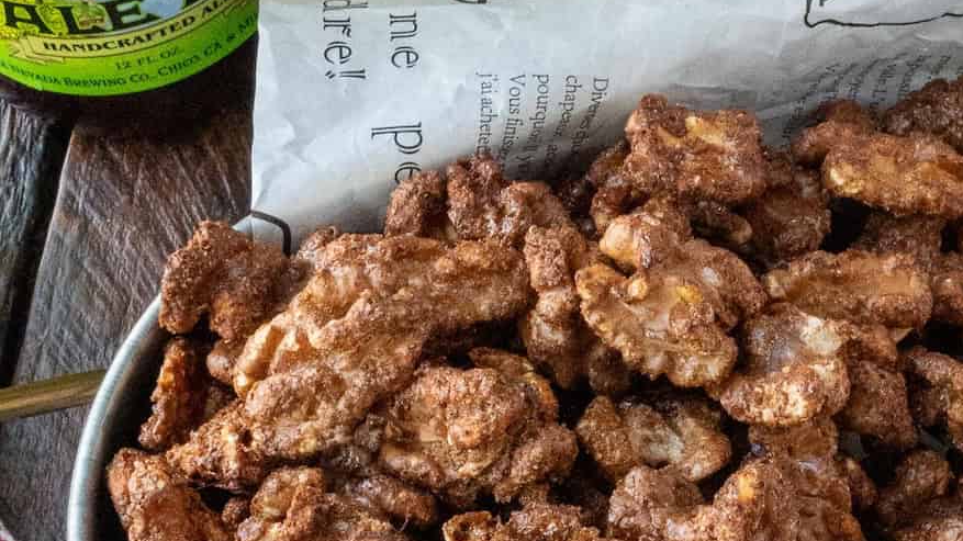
For this image, determine the depth of the candied walnut at (366,330). In mm, please.
=> about 366 mm
Please estimate how far the candied walnut at (366,330) lies from point (323,19). In mm, please.
=> about 68 mm
What distance separates point (387,413) from point (609,60)? In mm, please.
=> about 74 mm
